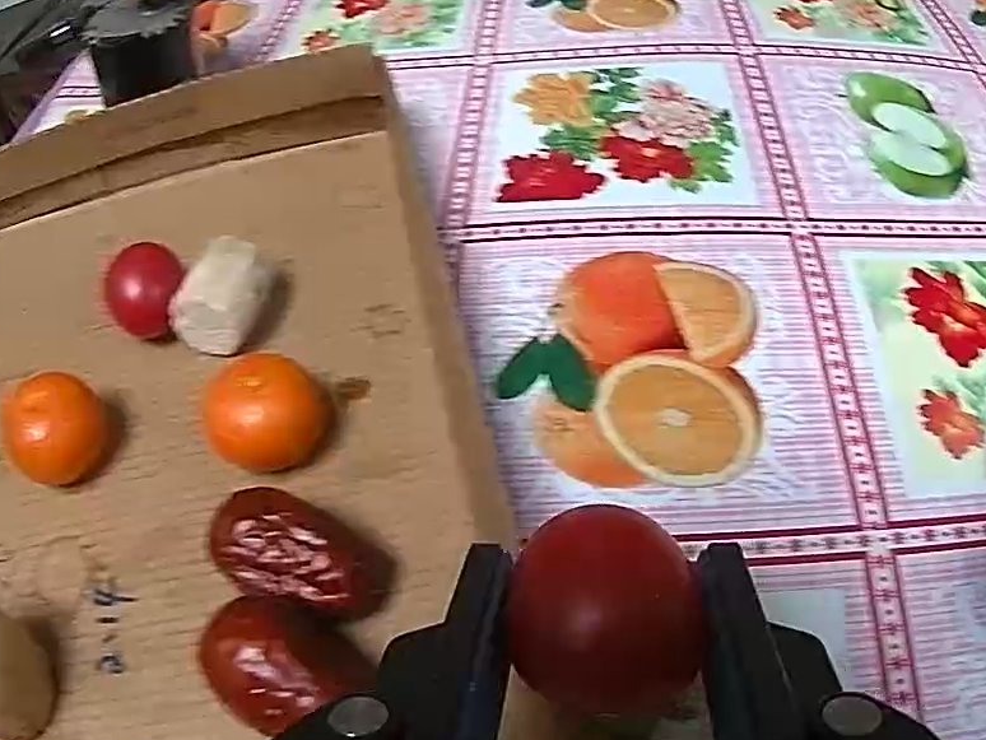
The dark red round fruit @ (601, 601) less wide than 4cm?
yes
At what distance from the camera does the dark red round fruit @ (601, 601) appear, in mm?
103
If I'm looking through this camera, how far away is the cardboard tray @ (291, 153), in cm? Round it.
30
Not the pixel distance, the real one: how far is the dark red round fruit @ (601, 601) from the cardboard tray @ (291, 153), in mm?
260
